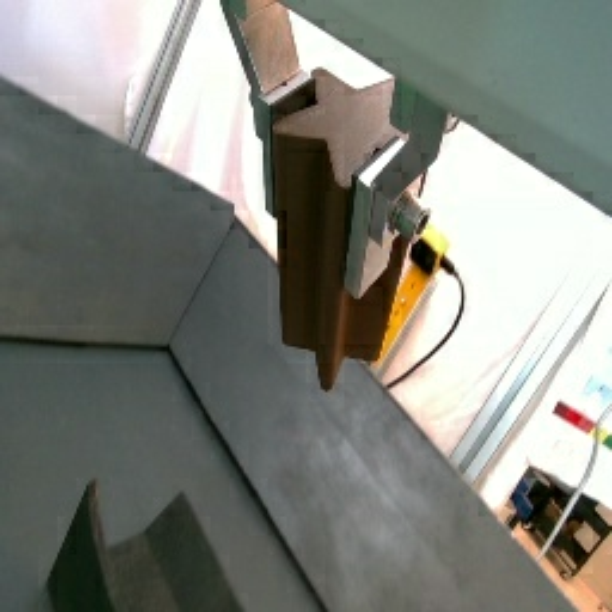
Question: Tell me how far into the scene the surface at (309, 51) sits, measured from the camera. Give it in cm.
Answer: 73.4 centimetres

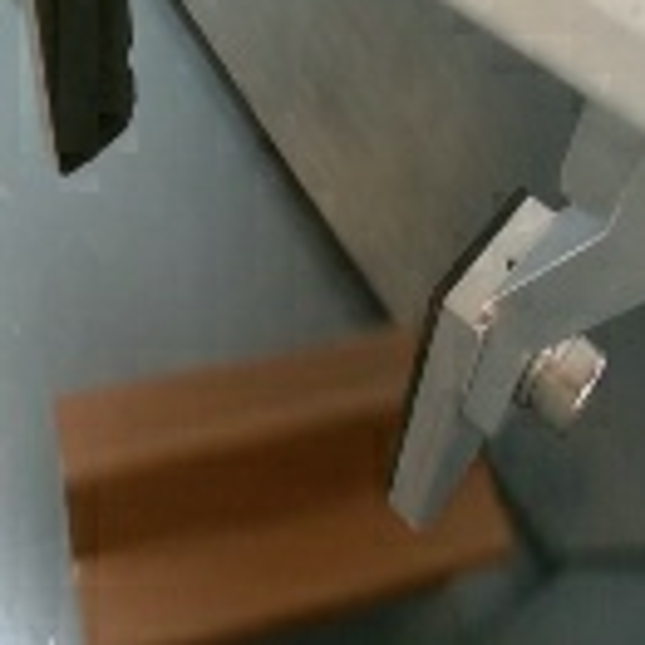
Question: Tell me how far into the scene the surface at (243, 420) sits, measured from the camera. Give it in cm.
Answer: 16.6 centimetres

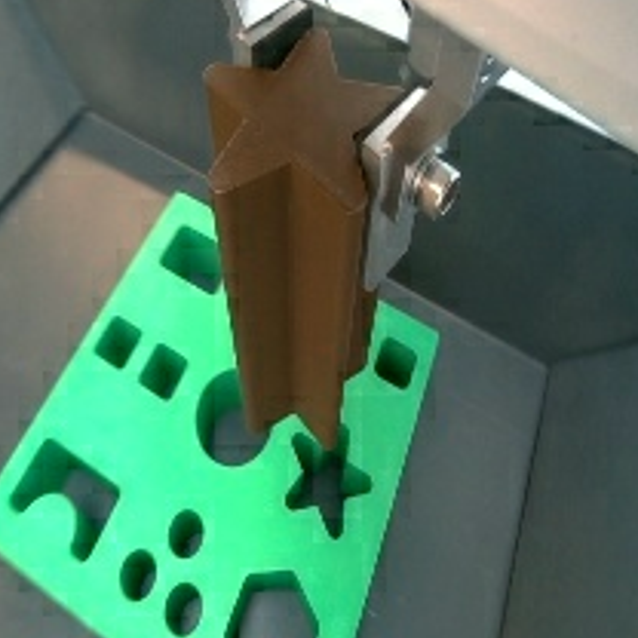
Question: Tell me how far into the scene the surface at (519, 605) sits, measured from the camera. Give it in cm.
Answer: 32.7 centimetres

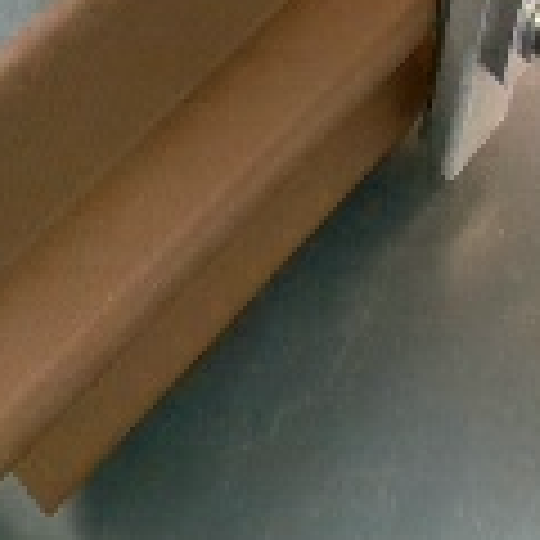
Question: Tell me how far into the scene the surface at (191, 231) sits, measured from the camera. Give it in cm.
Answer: 12.2 centimetres

